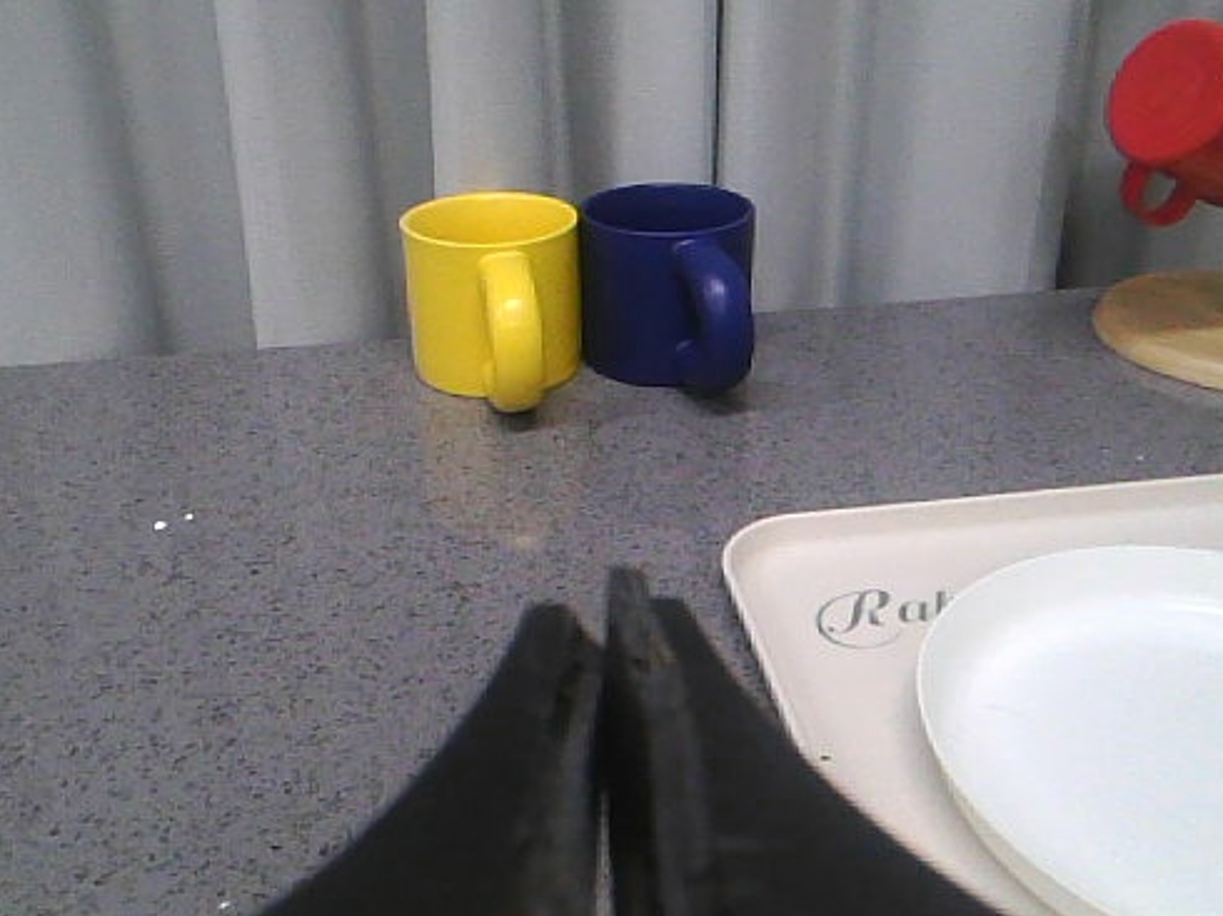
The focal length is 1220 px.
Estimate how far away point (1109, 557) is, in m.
0.43
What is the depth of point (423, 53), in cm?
64.1
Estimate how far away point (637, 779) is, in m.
0.10
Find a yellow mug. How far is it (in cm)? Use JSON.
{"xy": [492, 273], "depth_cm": 56.2}
